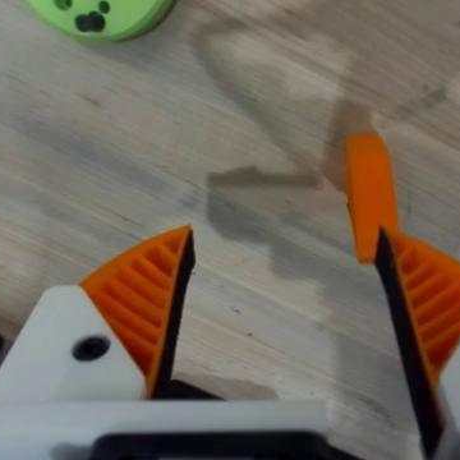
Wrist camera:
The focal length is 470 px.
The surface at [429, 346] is 202 mm above the table.
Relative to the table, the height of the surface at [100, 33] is 21 mm.
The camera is 283 mm above the table.
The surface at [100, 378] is 217 mm above the table.
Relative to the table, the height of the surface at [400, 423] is 0 mm.
